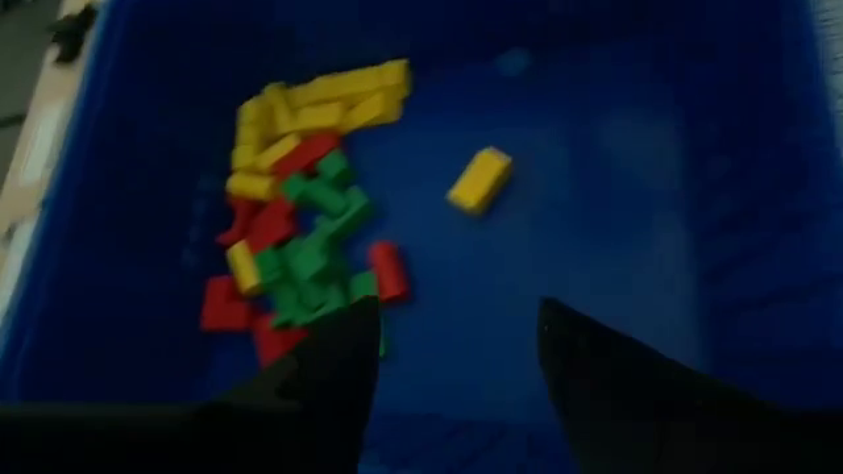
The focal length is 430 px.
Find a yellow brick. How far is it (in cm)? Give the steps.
Location: (484, 177)
Opposite edges: (461, 208), (501, 153)
Apparent size = sqrt((501 - 461)^2 + (208 - 153)^2) = 68 px
Physical size ≈ 6.9 cm
Depth = focal length * physical size / apparent size = 430 * 6.9 / 68 = 43.6 cm
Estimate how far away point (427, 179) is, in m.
0.484
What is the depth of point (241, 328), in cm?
48.2
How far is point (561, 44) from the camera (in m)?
0.452
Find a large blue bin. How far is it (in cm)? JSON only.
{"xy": [663, 221], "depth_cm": 38.6}
